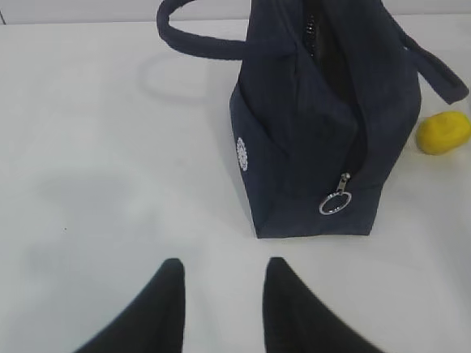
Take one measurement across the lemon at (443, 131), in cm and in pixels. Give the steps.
Actual span ≈ 4.5 cm
Opposite edges: (435, 115), (452, 149)
Span in pixels = sqrt((452 - 435)^2 + (149 - 115)^2) = 38 px
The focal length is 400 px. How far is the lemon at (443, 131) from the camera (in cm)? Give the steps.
Distance from the camera = focal length * actual span / span in pixels = 400 * 4.5 / 38 = 47.4 cm
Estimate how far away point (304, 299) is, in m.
0.092
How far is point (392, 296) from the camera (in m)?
0.400
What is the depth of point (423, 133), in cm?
49.6
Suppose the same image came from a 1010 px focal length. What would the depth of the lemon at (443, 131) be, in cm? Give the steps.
Distance from the camera = focal length * actual span / span in pixels = 1010 * 4.5 / 38 = 119.6 cm
